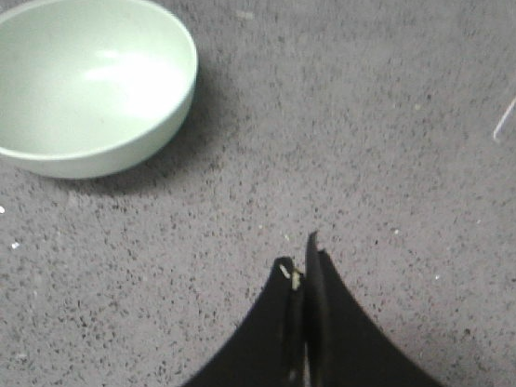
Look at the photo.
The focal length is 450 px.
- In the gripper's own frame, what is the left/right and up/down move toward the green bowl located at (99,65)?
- left: 141 millimetres, up: 24 millimetres
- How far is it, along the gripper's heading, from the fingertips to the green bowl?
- 235 millimetres
